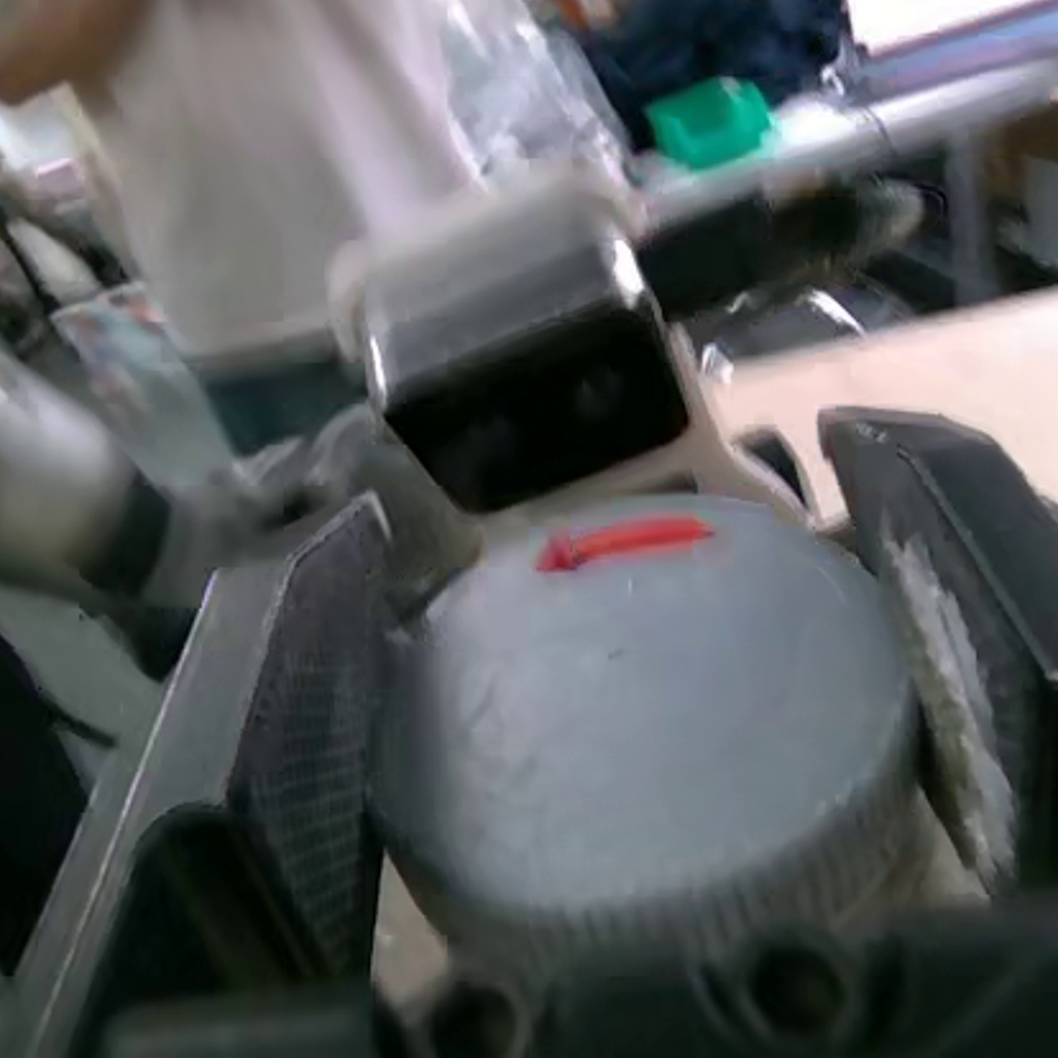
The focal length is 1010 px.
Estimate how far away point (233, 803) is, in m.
0.063
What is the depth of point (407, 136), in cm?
107.1
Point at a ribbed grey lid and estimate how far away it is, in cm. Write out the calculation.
Pixel: (640, 744)
Endpoints: (373, 772), (911, 685)
Size in the image = √((911 − 373)² + (772 − 685)²) = 545 px
Actual size ≈ 4.4 cm
Distance = focal length × actual size / size in the image = 1010 × 4.4 / 545 = 8.2 cm
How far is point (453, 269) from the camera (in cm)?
15.1
